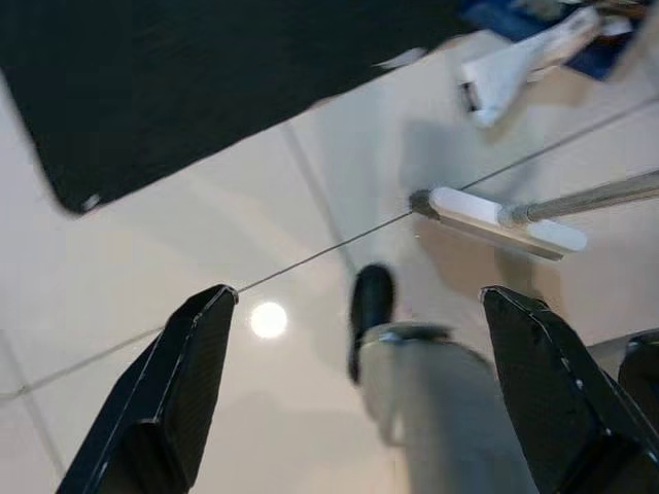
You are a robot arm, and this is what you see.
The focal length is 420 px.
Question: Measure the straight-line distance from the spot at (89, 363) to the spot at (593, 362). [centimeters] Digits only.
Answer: 81.0

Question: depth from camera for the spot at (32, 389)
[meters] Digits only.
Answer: 0.718

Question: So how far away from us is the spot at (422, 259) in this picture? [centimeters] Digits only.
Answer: 69.6

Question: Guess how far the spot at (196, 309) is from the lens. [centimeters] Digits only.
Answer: 9.2

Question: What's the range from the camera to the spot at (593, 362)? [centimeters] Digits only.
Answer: 7.6

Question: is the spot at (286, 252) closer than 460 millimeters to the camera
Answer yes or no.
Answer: no

